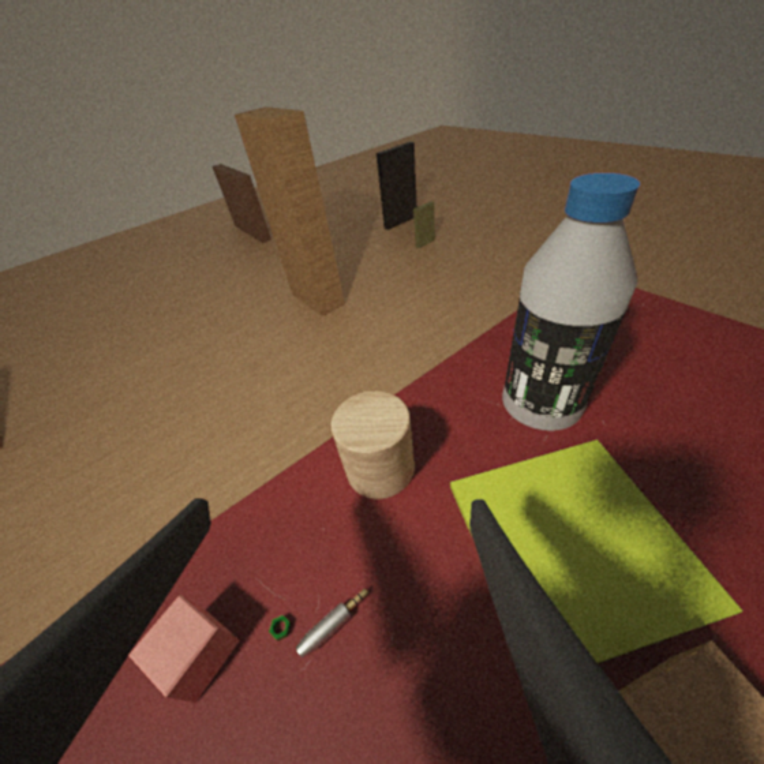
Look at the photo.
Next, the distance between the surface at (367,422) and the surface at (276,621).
about 11.7 cm
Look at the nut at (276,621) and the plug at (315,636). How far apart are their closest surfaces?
about 0.8 cm
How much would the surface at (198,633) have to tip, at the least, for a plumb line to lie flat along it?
about 89°
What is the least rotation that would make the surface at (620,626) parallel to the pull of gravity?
about 90°
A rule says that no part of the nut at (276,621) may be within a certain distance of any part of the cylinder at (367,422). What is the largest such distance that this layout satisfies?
about 8.1 cm
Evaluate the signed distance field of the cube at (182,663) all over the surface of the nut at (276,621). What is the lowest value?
about 1.7 cm
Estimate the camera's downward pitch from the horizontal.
about 44°
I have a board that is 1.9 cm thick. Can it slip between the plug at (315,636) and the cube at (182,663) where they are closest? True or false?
true
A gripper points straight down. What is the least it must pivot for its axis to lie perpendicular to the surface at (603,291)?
about 62°
